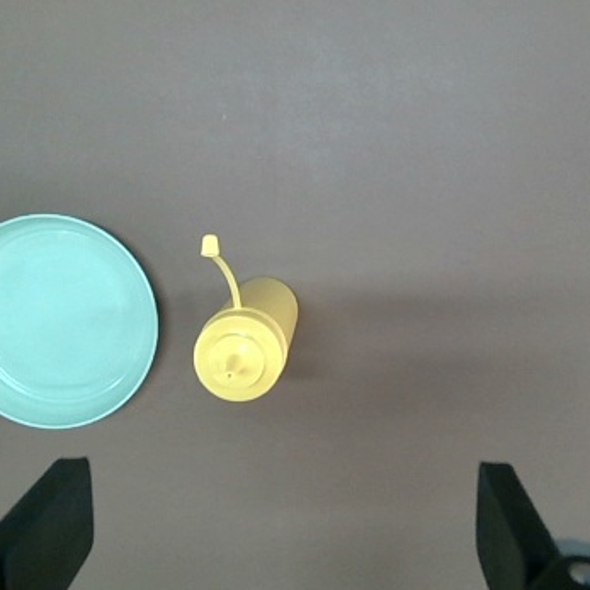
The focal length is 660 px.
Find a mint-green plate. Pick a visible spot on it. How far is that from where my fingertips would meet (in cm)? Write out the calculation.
Where the fingertips would meet: at (290, 478), depth ≈ 16.4 cm
Mint-green plate: at (48, 308), depth ≈ 60.7 cm
Ahead = object depth - fingertip depth = 60.7 - 16.4 = 44.3 cm
Right of the fingertips ≈ -25.4 cm
Down from the fingertips ≈ 0.5 cm
Total distance = sqrt(ahead^2 + right^2 + down^2) = sqrt(44.3^2 + (-25.4)^2 + 0.5^2) = 51.1 cm
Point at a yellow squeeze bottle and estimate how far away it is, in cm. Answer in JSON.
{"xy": [240, 351], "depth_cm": 43.6}
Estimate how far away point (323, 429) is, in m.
0.624
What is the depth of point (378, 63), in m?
0.591
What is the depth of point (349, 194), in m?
0.602
